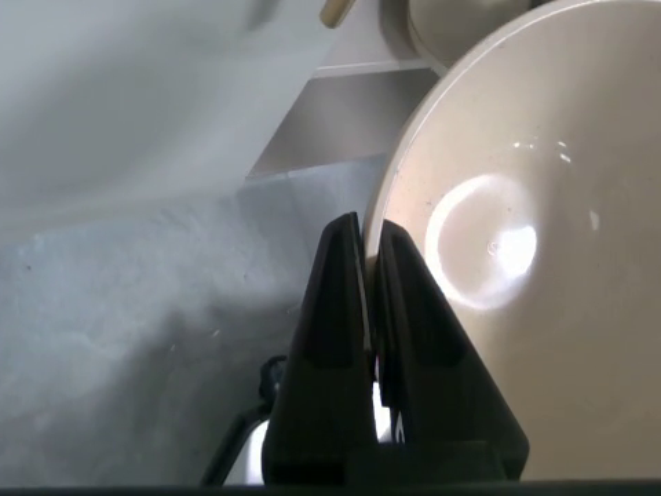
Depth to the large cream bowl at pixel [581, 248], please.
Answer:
0.163 m
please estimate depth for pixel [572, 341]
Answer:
0.160 m
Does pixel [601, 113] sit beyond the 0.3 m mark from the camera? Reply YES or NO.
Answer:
NO
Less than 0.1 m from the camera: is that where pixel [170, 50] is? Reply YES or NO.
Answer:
NO
